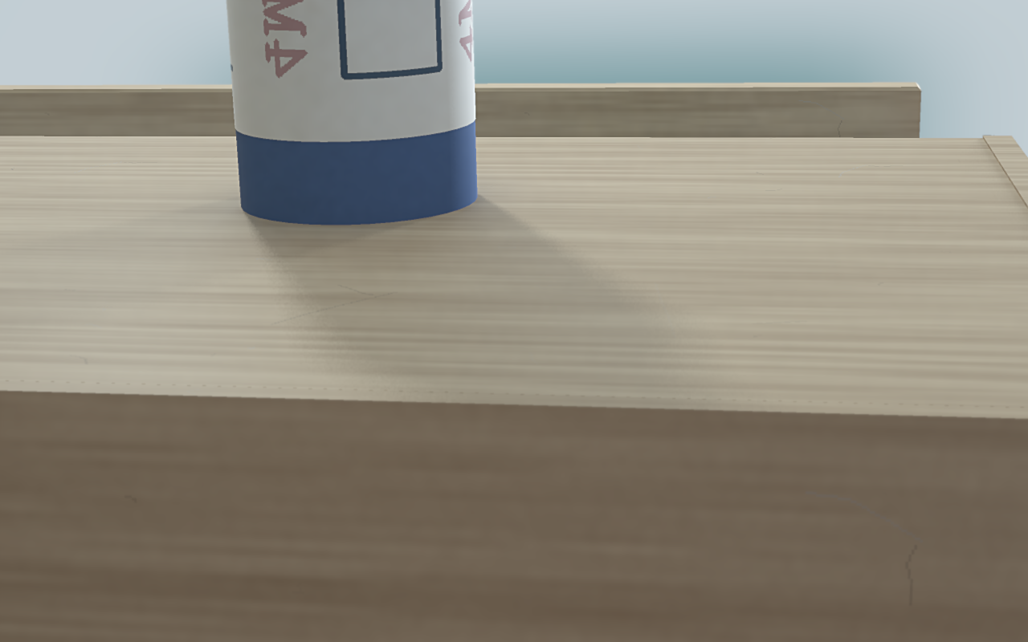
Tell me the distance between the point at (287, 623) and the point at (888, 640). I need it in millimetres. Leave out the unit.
75
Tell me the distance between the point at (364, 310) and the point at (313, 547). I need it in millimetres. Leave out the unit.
45
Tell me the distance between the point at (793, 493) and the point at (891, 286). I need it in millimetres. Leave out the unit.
62
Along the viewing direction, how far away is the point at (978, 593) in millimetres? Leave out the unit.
198
